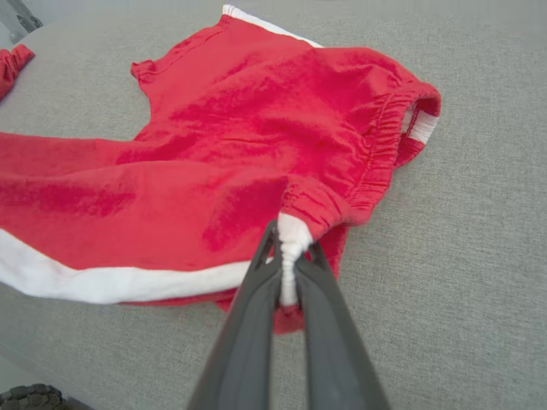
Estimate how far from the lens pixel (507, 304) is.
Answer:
16.1 centimetres.
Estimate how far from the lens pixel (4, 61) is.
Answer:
38.9 centimetres.
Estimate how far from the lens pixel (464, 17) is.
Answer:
28.9 centimetres.
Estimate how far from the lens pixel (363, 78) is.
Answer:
19.3 centimetres.
